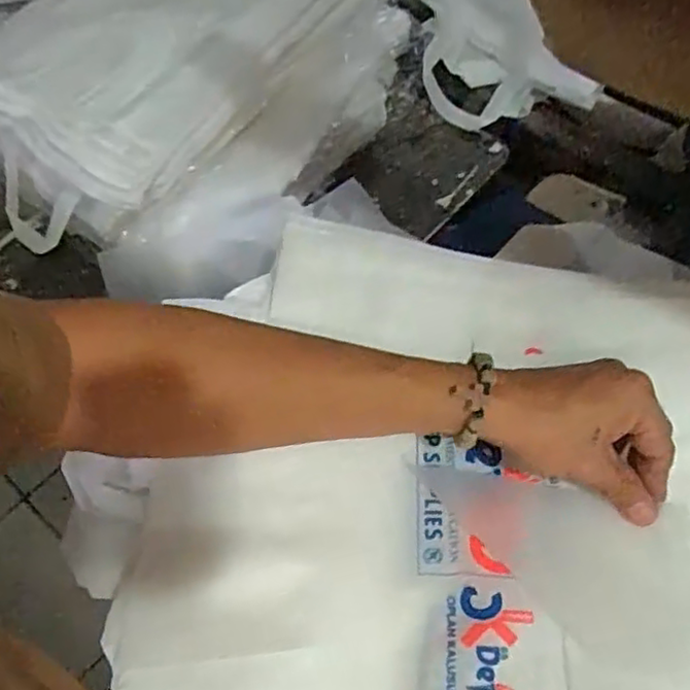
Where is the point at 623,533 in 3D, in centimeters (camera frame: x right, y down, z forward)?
(17.5, 12.3, 42.5)

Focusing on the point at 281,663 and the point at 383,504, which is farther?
the point at 383,504

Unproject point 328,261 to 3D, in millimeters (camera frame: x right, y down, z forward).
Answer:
(-15, -56, 510)

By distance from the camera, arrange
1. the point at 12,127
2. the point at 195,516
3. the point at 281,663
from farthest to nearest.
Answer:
the point at 12,127 > the point at 195,516 > the point at 281,663

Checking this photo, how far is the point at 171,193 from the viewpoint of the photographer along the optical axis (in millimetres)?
713

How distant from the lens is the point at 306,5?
2.368 ft

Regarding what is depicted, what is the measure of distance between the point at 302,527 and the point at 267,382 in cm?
11.9

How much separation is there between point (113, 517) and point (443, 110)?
673 millimetres

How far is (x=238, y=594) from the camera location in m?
0.41

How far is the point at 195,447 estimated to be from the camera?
0.39 metres

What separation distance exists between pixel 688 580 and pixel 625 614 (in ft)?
0.15

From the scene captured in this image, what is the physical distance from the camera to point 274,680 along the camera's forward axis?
0.37 metres

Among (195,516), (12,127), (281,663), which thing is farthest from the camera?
(12,127)

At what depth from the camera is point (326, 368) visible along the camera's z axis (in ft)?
1.24

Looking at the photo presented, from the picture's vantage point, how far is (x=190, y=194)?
71.7 cm

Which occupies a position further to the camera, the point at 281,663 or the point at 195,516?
the point at 195,516

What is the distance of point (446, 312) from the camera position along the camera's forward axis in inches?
19.89

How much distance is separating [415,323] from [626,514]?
0.626 ft

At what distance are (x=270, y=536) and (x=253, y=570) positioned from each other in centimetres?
2.5

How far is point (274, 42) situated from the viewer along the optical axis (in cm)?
69.7

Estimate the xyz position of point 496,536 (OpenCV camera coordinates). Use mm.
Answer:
(97, 127, 429)

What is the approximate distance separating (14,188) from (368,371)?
0.56 m
